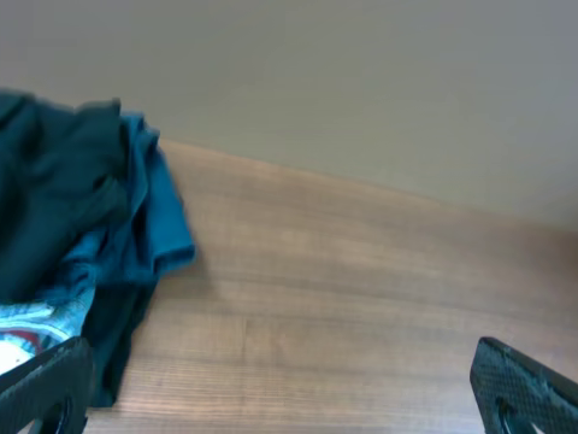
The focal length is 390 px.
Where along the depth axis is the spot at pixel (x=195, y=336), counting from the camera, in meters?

Roughly 0.380 meters.

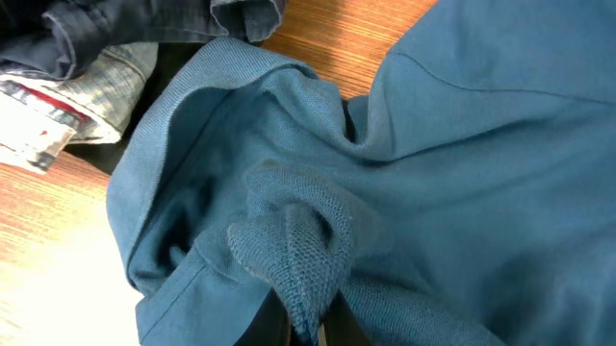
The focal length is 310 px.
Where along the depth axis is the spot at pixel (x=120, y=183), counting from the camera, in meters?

Roughly 0.180 meters.

